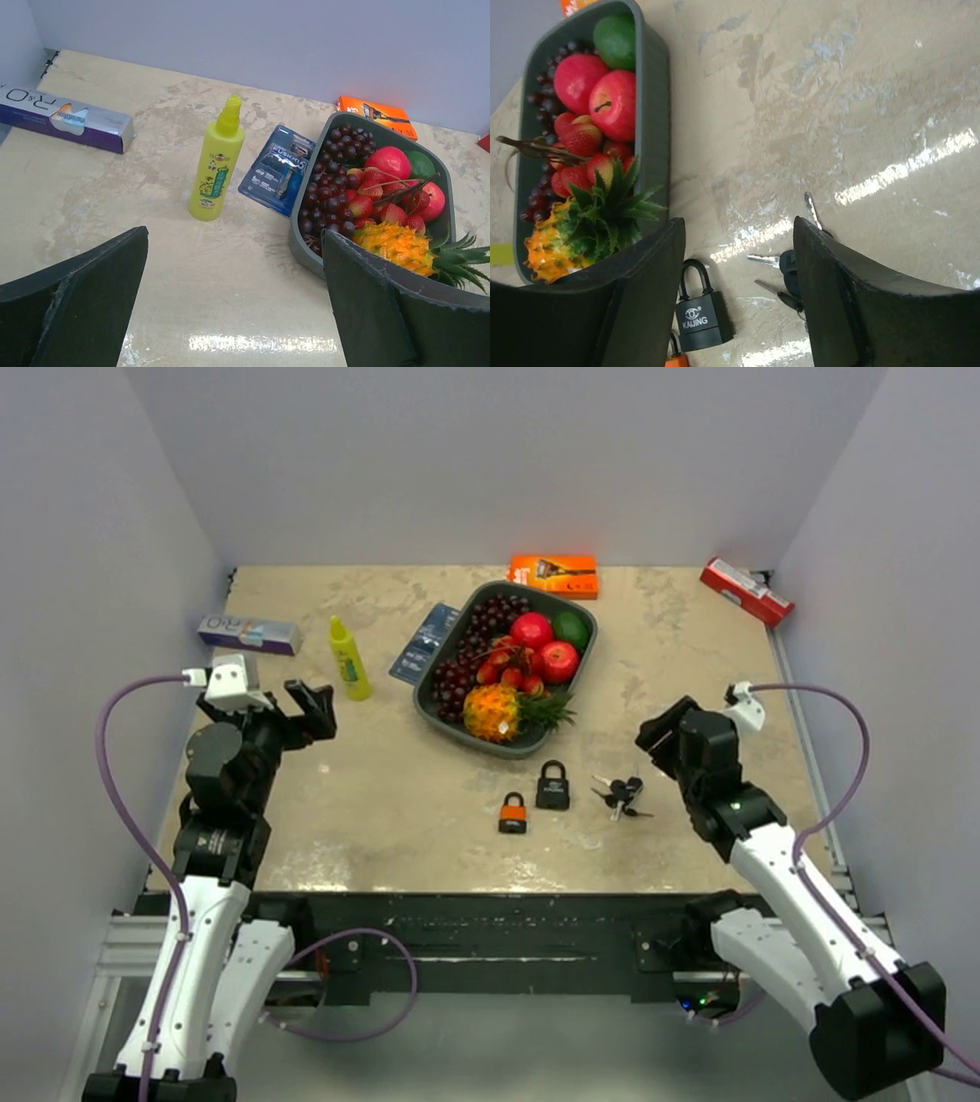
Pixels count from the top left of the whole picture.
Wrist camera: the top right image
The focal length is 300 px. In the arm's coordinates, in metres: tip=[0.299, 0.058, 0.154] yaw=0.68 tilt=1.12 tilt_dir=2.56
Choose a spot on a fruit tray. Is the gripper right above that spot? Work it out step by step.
Fruit tray: pixel (653, 107)
Going straight down, the gripper lands at: (824, 228)
Offset right in the image ≈ -0.163 m
Offset up in the image ≈ 0.131 m
Image right, in the arm's axes = (cos(yaw), sin(yaw)) = (cos(0.68), sin(0.68)) = (0.778, 0.629)
Image up, in the arm's axes = (-sin(yaw), cos(yaw)) = (-0.629, 0.778)
Move = offset right × image right + offset up × image up = -0.163 × (0.778, 0.629) + 0.131 × (-0.629, 0.778) = (-0.209, -0.001) m
Target = tip + move = (0.299, 0.058) + (-0.209, -0.001) = (0.090, 0.057) m
Distance to move = √((-0.209)² + (-0.001)²) = 0.209 m
Lined up (within 0.02 m)? 0.209 ≥ 0.02, so no
